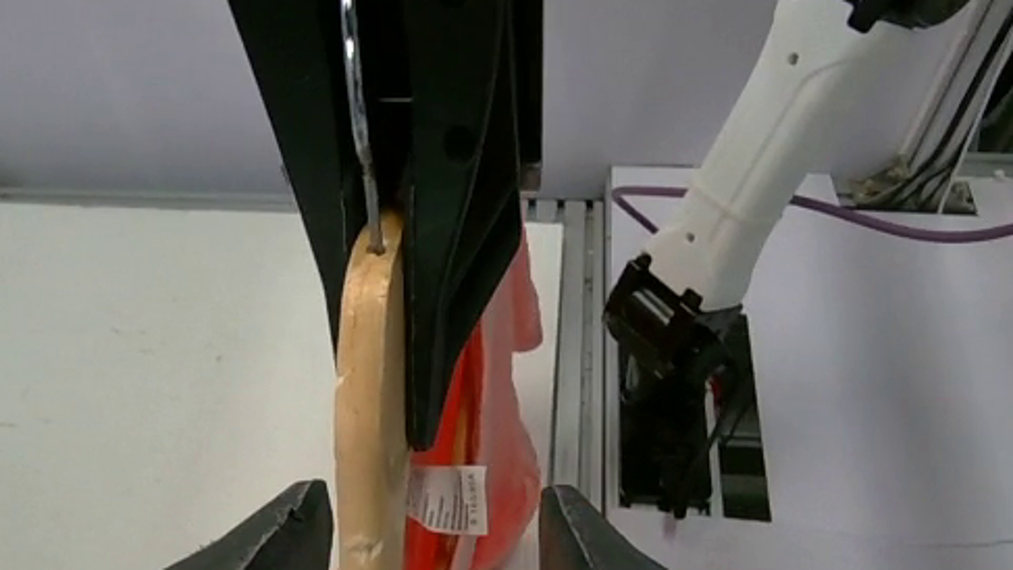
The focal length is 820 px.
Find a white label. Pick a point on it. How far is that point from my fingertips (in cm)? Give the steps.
Where the fingertips would meet: at (431, 501), depth ≈ 14.9 cm
White label: at (446, 496), depth ≈ 26.1 cm
Forward = object depth − fingertip depth = 26.1 − 14.9 = 11.2 cm
Right of the fingertips ≈ 0.1 cm
Down from the fingertips ≈ 1.1 cm
Straight-line distance = √(forward² + right² + down²) = √(11.2² + 0.1² + 1.1²) = 11.3 cm
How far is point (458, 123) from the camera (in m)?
0.19
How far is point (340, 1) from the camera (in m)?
0.18
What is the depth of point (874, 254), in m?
0.77
